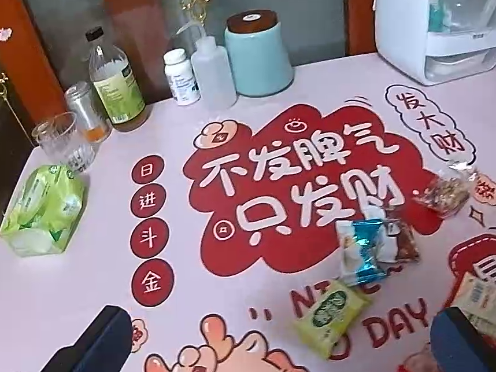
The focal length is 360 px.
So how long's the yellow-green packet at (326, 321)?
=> 0.069 m
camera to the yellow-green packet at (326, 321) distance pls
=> 0.325 m
